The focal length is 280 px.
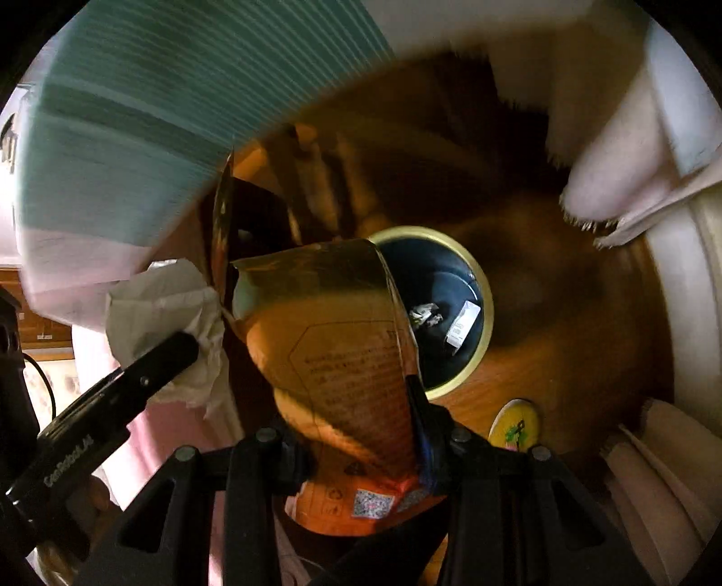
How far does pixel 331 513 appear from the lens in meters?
0.07

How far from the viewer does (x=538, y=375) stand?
47.5 centimetres

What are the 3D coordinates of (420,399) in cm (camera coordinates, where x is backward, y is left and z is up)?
(-9.3, -2.1, -3.2)

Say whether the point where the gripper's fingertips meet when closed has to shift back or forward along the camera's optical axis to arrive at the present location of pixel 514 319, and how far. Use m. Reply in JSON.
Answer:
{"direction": "forward", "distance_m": 0.371}

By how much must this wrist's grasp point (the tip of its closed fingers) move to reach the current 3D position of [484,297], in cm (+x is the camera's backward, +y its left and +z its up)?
(-18.8, -15.0, 5.2)

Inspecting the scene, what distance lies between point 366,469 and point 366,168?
2.333ft

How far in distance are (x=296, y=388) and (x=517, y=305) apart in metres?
0.54

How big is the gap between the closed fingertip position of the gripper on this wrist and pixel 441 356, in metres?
0.47

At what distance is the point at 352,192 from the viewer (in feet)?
2.20

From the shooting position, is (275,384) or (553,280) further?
(553,280)

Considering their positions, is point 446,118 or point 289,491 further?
point 446,118

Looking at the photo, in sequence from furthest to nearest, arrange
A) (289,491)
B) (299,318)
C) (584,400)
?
(584,400) → (299,318) → (289,491)

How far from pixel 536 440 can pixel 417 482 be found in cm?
56.6

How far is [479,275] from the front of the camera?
0.32m

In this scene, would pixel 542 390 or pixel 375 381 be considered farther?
pixel 542 390

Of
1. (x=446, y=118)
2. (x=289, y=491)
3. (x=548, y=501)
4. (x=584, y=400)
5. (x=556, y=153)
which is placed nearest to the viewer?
(x=548, y=501)

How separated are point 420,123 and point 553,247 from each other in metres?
0.44

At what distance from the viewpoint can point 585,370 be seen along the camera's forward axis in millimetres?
424

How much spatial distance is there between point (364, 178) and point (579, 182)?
0.51 m

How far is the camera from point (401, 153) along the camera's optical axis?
0.61 m

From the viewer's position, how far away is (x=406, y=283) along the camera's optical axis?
56.3 centimetres

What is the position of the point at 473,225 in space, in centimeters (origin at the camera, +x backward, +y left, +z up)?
(-53.7, -23.8, 18.1)

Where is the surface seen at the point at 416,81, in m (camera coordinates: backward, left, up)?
(-0.569, -0.154, 0.645)

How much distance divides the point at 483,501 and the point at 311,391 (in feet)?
0.19

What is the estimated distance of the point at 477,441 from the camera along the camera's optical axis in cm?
7.2

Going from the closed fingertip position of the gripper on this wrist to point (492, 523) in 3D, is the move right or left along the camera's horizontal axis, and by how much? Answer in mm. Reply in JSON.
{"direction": "right", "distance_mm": 27}

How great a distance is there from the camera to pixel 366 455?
78mm
